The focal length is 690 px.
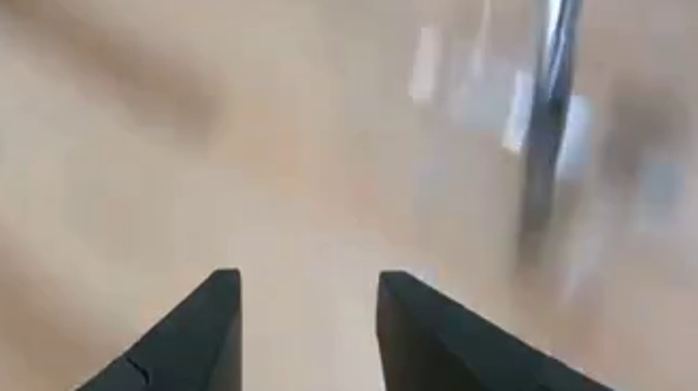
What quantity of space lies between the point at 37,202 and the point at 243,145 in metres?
0.10

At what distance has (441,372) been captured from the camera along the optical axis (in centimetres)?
8.2

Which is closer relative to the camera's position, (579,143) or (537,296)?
(537,296)

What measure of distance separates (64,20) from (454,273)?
0.24 metres

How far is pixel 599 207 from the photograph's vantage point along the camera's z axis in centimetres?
29.0

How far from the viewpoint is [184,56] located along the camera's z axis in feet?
1.11

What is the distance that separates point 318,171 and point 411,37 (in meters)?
0.08

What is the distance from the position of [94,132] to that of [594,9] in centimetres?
24.2

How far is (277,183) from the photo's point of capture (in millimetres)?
304

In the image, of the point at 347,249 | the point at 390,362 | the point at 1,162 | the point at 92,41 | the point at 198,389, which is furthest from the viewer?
the point at 92,41

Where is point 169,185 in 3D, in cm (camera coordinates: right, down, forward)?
(-8.2, -0.4, 30.7)

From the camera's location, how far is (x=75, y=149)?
0.32m

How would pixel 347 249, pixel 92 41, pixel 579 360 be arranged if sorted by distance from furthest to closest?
pixel 92 41
pixel 347 249
pixel 579 360

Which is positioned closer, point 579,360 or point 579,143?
point 579,360

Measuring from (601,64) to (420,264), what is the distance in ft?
0.41

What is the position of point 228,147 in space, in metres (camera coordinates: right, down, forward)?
(-0.056, -0.022, 0.314)

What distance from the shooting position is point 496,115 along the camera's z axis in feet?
1.03

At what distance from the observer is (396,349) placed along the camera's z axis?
9.6 cm

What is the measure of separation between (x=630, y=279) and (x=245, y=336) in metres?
0.15

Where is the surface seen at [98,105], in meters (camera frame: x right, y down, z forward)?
(-0.125, -0.045, 0.329)

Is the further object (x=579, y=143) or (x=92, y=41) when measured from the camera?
(x=92, y=41)

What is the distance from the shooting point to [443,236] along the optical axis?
289 mm

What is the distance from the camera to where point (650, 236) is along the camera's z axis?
28.4 cm
